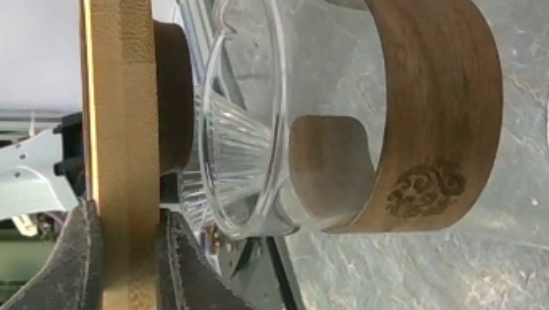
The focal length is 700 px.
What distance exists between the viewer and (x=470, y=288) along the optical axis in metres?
0.318

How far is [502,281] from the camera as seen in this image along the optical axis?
0.982ft

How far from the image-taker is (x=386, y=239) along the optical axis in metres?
0.386

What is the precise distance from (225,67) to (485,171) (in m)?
0.070

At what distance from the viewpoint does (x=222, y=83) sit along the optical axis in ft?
0.605

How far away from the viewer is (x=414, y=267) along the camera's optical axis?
36.2 centimetres

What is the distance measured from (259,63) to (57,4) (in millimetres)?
738

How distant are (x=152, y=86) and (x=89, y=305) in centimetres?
4.5

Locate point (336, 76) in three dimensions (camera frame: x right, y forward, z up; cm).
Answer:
(1.4, 17.2, 1.9)

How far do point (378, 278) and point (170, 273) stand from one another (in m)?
0.302

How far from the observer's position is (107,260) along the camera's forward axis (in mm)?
108

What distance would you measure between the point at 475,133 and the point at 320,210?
41 mm

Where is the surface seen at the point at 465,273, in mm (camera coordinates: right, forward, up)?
(80, 321, -51)

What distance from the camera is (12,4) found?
2.710 ft

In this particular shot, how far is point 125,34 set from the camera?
0.121 metres

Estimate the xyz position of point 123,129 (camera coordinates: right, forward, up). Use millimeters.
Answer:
(-27, 120, 4)

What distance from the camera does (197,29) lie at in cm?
77.4
